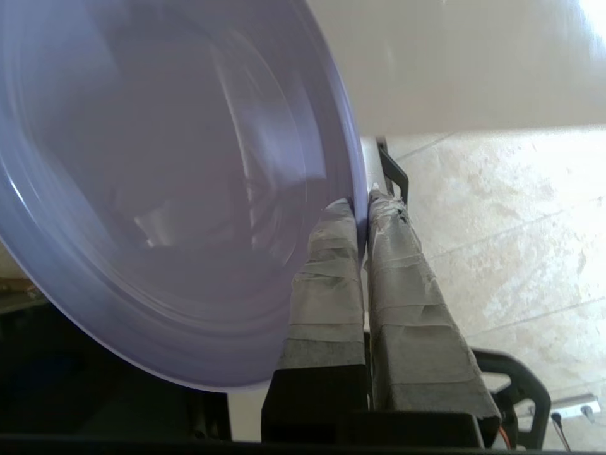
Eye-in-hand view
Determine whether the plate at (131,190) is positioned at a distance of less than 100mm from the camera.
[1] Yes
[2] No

2

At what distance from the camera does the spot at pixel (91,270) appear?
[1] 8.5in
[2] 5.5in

1

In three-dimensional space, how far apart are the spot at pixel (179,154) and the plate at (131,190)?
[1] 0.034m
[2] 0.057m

1

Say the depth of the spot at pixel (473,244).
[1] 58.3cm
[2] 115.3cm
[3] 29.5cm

2

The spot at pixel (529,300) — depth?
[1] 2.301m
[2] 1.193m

2

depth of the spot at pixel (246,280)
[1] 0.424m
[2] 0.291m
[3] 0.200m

3

